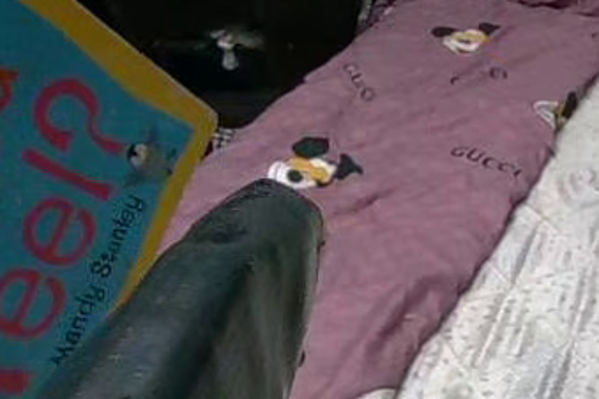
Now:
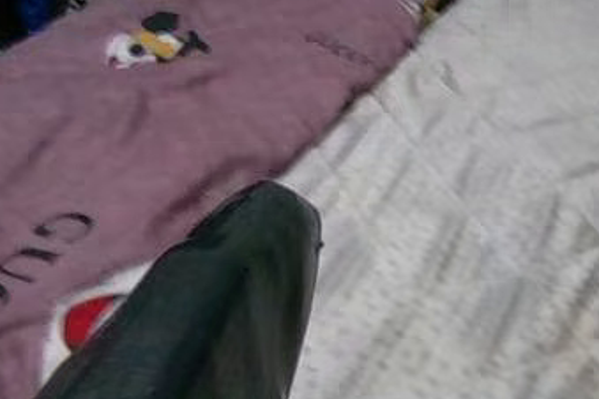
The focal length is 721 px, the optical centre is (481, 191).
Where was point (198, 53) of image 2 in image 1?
[355, 175]
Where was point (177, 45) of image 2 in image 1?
[330, 168]
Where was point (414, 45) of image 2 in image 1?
[554, 151]
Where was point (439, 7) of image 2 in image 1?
[566, 113]
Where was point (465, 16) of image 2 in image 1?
[592, 119]
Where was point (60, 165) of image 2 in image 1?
hidden
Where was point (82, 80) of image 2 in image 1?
hidden
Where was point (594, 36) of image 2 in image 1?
out of view
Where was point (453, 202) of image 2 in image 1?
out of view
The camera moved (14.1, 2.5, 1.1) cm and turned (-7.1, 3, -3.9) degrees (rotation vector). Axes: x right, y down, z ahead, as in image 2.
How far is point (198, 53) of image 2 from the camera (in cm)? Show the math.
Match in image 1: (355, 175)
Lens distortion: small
With the camera's turn undone = (355, 175) rotated by (7.1, -3, 3.9) degrees = (319, 74)
Parallax in x = 319 − 198 = 121 px
Pixels from centre = 319 − 481 = -162 px
Depth = (focal length × move right − pixels from centre × move ahead) / parallax = (721 × 14.1 − (-162) × 1.1) / 121 = (10166.1 − (-178.2)) / 121 = 10344.3 / 121 = 85.5 cm
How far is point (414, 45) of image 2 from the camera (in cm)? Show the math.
Match in image 1: (554, 151)
Lens distortion: small
With the camera's turn undone = (554, 151) rotated by (7.1, -3, 3.9) degrees = (522, 65)
Parallax in x = 522 − 414 = 108 px
Pixels from centre = 522 − 481 = 41 px
Depth = (focal length × move right − pixels from centre × move ahead) / parallax = (721 × 14.1 − 41 × 1.1) / 108 = (10166.1 − 45.1) / 108 = 10121 / 108 = 93.7 cm
